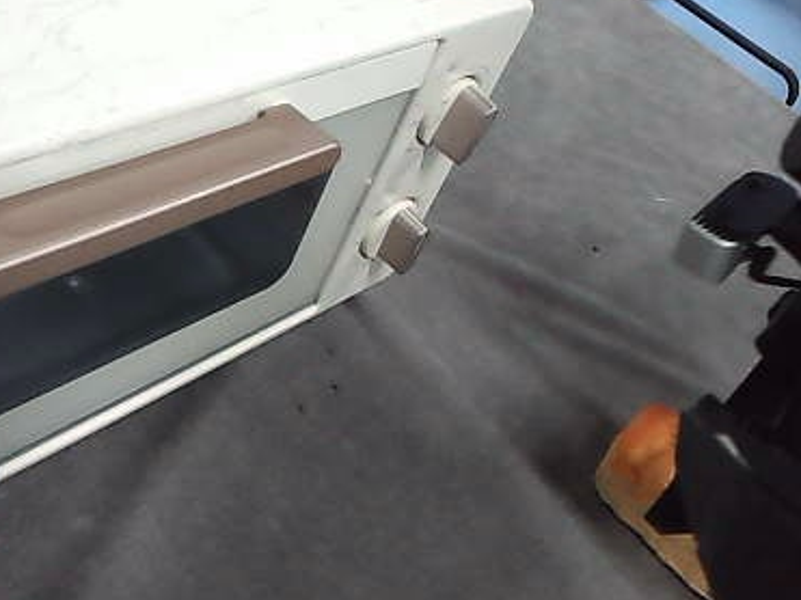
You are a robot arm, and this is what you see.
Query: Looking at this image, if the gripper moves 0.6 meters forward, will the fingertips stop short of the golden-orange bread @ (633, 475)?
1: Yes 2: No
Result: 2
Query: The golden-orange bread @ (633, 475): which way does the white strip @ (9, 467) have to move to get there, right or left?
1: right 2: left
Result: 1
